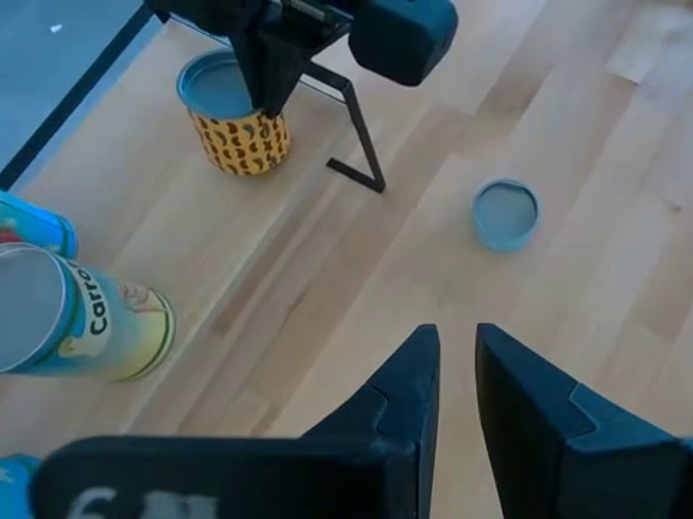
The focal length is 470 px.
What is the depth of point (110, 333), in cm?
26.5
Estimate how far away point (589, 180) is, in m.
0.486
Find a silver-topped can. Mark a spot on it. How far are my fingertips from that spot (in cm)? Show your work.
Where the fingertips would meet: at (452, 346), depth ≈ 11.0 cm
Silver-topped can: at (48, 319), depth ≈ 23.2 cm
Forward = object depth − fingertip depth = 23.2 − 11.0 = 12.2 cm
Right of the fingertips ≈ -19.1 cm
Down from the fingertips ≈ 0.9 cm
Straight-line distance = √(forward² + right² + down²) = √(12.2² + (-19.1)² + 0.9²) = 22.7 cm
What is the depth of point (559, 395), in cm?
7.0
